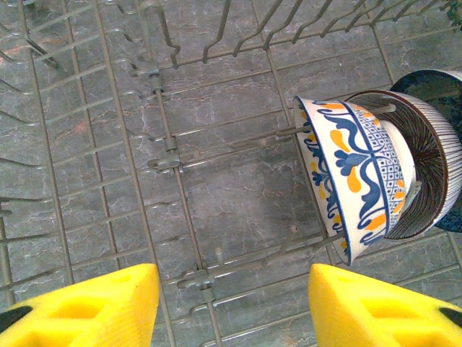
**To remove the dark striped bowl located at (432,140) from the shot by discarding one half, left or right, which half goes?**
Right.

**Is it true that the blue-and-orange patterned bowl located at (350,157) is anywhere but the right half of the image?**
No.

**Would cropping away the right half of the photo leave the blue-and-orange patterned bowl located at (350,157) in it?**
No.

